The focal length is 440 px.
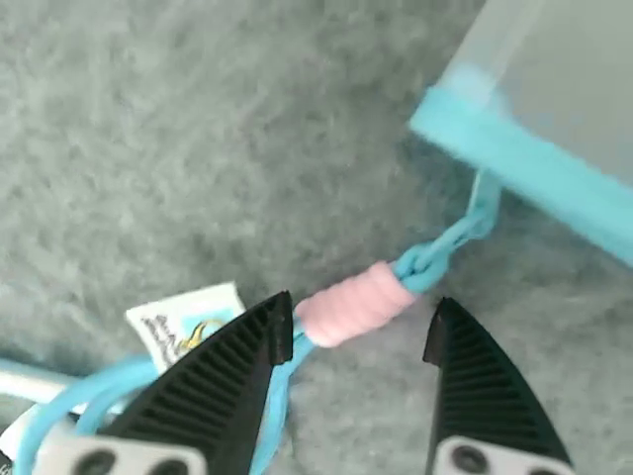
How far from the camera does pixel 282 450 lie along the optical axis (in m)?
0.15

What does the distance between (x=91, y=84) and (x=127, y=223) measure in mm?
42

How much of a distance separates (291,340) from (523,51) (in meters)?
0.10

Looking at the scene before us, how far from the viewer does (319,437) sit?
0.14m

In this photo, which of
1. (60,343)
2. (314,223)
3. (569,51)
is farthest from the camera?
(60,343)

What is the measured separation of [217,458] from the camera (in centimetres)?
7.7

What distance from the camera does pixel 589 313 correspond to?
0.12m

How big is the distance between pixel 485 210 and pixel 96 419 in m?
0.14

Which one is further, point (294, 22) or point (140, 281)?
point (140, 281)

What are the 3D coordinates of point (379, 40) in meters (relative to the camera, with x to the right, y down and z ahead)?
(0.014, -0.050, 0.113)

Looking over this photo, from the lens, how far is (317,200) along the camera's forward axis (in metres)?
0.13

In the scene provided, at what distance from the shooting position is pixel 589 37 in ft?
0.34

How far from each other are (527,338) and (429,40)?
0.08 metres

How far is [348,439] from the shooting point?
0.14 m

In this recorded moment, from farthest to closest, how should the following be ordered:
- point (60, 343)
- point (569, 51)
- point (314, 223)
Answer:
point (60, 343), point (314, 223), point (569, 51)

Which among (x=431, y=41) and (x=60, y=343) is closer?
(x=431, y=41)

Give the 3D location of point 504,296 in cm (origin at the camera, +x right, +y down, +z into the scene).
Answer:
(4.9, 1.6, 12.2)

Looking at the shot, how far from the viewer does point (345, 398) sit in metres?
0.14

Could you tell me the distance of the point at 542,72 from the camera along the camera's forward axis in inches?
4.22

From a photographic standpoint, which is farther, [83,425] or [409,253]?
[83,425]

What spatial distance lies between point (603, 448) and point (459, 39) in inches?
4.72

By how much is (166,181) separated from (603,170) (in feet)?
0.39

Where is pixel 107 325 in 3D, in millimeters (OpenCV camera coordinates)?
(-74, 29, 152)
